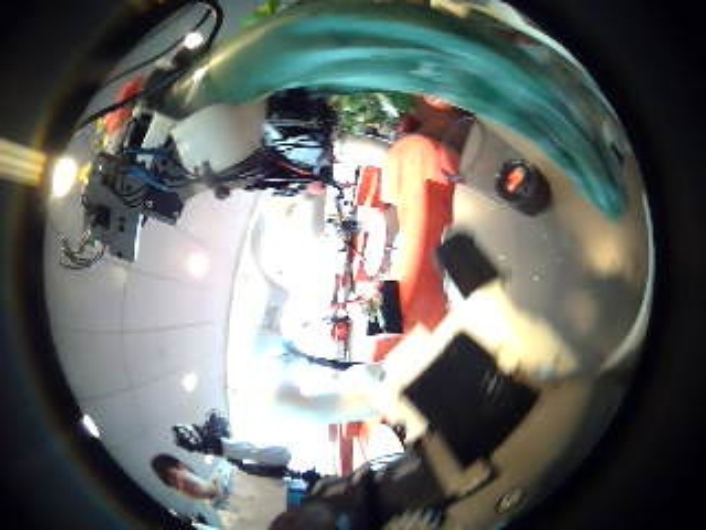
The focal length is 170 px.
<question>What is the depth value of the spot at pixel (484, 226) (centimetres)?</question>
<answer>39.5 centimetres</answer>
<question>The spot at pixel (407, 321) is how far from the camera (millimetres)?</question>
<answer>1070 millimetres</answer>
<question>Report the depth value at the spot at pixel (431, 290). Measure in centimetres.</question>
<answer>101.1 centimetres</answer>
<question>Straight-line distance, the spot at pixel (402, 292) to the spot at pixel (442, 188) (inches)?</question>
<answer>29.1 inches</answer>
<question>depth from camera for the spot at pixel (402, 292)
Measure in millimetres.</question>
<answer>1104 millimetres</answer>
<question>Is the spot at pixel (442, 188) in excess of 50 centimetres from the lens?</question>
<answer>yes</answer>
